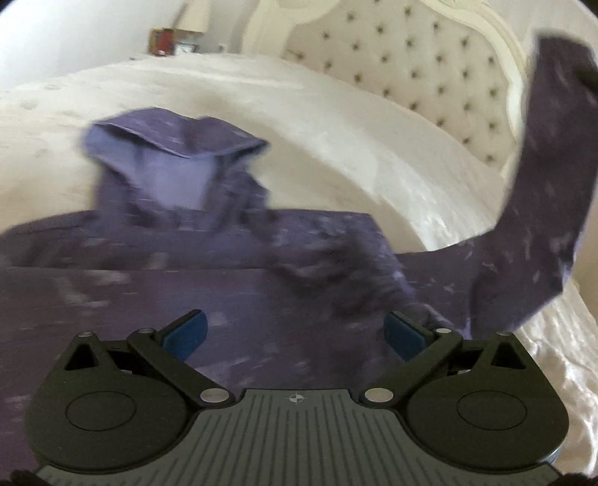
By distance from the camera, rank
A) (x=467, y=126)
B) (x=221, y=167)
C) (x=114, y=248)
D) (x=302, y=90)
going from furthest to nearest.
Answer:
(x=467, y=126)
(x=302, y=90)
(x=221, y=167)
(x=114, y=248)

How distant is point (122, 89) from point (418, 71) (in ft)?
3.925

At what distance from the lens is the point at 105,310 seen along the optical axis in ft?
0.483

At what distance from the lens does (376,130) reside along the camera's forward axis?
779 millimetres

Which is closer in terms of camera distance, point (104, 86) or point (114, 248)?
point (114, 248)

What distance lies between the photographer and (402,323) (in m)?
0.113

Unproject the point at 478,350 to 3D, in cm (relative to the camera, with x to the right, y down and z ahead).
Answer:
(6.3, 3.4, 7.6)

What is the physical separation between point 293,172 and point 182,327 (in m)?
0.338

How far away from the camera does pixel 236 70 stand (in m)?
0.774

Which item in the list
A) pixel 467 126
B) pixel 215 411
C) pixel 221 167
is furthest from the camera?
pixel 467 126

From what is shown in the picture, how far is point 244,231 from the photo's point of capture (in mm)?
266

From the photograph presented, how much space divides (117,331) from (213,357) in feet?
0.217

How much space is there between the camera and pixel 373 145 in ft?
2.200

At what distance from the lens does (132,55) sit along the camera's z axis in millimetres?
983

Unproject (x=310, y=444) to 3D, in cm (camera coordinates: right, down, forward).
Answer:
(0.3, 3.9, 4.6)

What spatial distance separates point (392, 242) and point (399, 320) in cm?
26.9

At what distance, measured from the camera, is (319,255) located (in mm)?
270

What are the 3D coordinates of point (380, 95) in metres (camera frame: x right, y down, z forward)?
(0.398, -0.733, 1.114)

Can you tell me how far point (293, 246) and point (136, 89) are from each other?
0.488 m

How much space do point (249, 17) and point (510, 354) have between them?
1619mm

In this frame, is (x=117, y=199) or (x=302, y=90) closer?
(x=117, y=199)

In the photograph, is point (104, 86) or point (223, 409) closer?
point (223, 409)

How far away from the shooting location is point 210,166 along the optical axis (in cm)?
29.4
